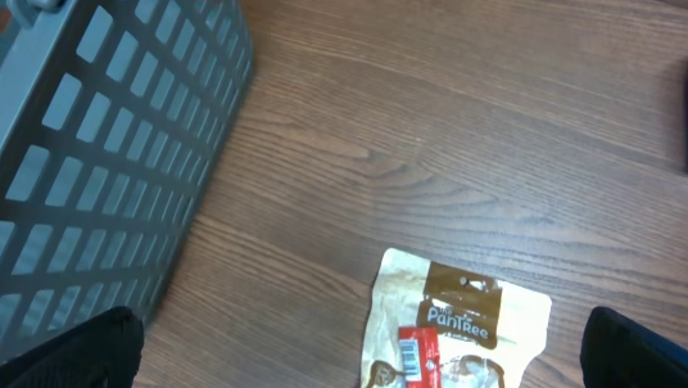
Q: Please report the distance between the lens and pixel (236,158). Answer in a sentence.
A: The camera depth at pixel (236,158) is 430 mm.
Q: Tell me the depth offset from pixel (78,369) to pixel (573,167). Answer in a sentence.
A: Pixel (573,167) is farther from the camera than pixel (78,369) by 319 mm.
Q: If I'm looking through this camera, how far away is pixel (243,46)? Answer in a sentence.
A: The distance from the camera to pixel (243,46) comes out to 381 mm.
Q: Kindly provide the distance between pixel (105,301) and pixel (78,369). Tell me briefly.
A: Straight-line distance, pixel (105,301) to pixel (78,369): 264 mm.
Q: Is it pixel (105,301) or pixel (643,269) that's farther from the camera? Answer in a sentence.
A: Measured from the camera, the farther of pixel (105,301) and pixel (643,269) is pixel (643,269).
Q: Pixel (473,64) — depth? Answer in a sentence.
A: The camera depth at pixel (473,64) is 421 mm.
